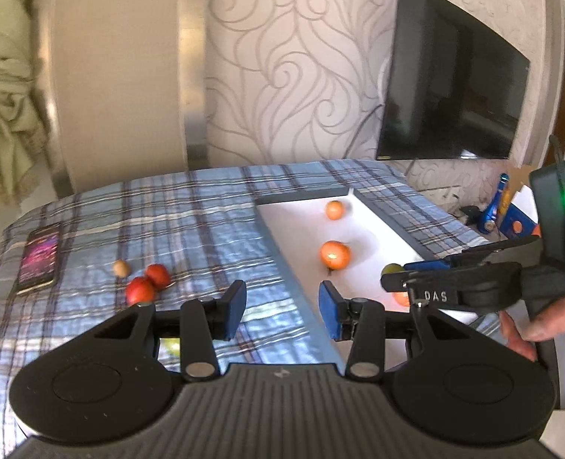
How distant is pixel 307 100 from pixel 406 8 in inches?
14.91

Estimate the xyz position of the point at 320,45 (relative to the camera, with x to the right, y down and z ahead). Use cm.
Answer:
(9.4, -45.3, 57.4)

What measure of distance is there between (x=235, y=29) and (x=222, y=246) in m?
0.479

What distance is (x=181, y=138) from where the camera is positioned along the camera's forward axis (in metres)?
0.552

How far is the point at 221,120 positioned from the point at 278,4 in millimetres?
318

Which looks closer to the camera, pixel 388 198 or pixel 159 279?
pixel 159 279

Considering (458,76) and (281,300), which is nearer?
(281,300)

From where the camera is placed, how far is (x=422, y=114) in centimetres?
69.1

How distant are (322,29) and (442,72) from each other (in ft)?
1.263

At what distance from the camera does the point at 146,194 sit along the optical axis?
45.3cm

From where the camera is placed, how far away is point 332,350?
213 millimetres

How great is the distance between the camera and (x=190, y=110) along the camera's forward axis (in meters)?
0.517

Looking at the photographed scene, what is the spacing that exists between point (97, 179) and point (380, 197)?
611mm

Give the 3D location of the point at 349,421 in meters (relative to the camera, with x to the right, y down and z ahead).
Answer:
(0.013, 0.039, 0.045)

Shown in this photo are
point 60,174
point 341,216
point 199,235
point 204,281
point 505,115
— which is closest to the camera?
point 204,281

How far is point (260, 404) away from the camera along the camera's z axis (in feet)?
0.165

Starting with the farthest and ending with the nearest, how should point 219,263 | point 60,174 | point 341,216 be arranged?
point 60,174, point 341,216, point 219,263

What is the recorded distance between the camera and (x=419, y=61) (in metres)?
0.586

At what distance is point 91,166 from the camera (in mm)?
502

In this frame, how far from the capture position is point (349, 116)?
0.719 m

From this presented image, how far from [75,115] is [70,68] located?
0.104m

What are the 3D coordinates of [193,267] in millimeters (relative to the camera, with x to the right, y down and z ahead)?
(-112, 48, 334)

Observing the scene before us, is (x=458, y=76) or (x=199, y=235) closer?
(x=199, y=235)
